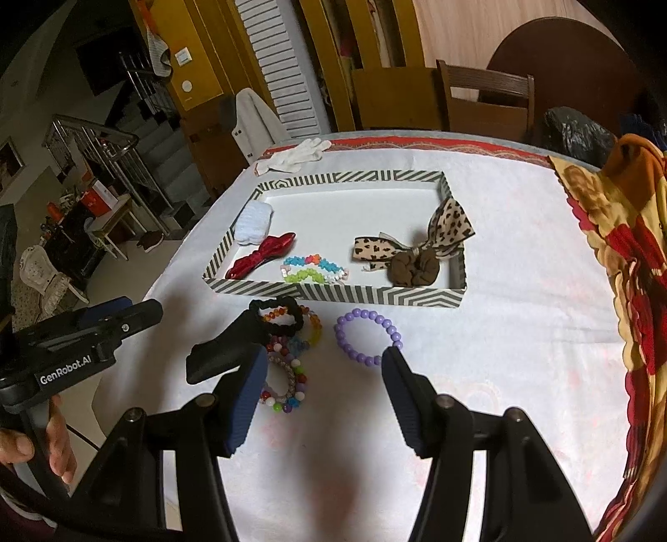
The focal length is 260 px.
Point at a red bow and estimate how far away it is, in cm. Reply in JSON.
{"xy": [274, 247], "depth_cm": 33.5}
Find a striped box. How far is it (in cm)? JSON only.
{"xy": [450, 298], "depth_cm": 23.9}
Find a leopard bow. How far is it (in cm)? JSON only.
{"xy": [450, 226], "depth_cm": 24.4}
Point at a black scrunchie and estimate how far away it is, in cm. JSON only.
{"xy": [279, 330], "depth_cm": 27.9}
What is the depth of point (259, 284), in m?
0.30
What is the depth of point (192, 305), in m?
0.35
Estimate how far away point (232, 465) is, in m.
0.21
